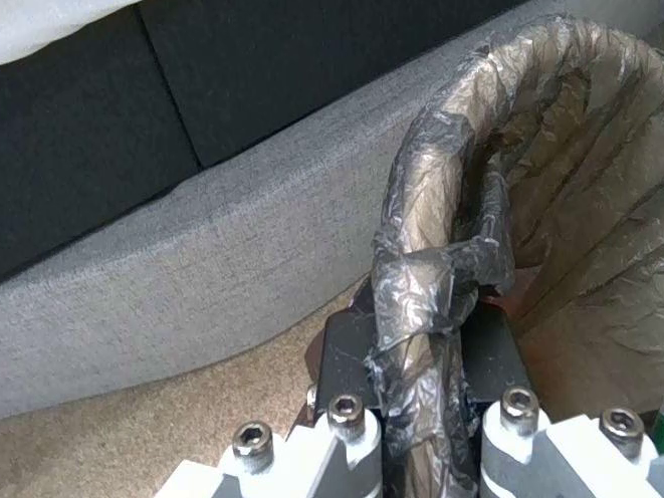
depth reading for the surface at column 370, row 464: 10cm
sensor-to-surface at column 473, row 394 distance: 10cm
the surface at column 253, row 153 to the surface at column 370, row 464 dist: 35cm
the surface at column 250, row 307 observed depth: 49cm
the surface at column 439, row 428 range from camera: 10cm
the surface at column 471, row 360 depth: 11cm
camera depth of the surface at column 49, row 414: 49cm
